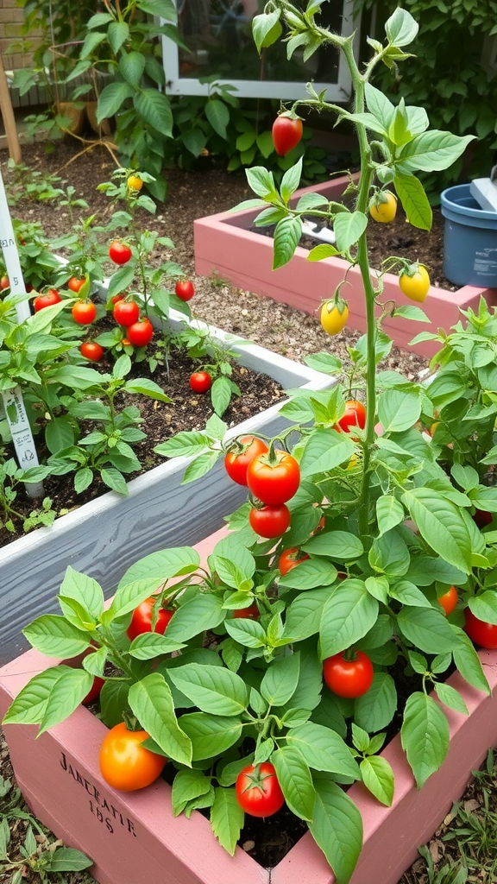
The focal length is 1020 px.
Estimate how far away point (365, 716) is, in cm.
139.0
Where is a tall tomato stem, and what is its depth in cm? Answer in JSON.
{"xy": [367, 285], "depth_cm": 125.6}
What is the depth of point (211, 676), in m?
1.31
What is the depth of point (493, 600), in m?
1.47
